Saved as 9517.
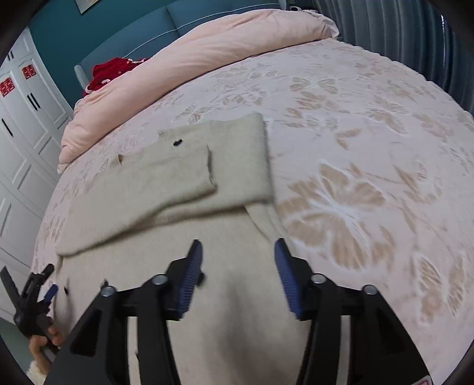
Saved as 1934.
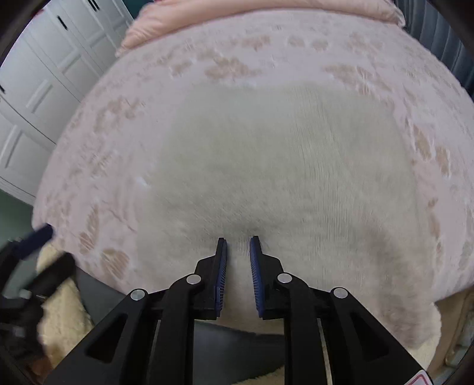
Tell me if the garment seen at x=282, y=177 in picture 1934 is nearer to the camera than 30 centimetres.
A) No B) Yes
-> B
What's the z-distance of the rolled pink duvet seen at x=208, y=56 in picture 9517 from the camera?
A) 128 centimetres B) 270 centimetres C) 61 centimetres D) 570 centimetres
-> C
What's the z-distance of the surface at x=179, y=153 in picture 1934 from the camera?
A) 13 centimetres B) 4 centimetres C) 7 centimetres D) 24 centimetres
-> D
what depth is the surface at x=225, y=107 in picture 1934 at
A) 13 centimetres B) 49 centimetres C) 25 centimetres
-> C
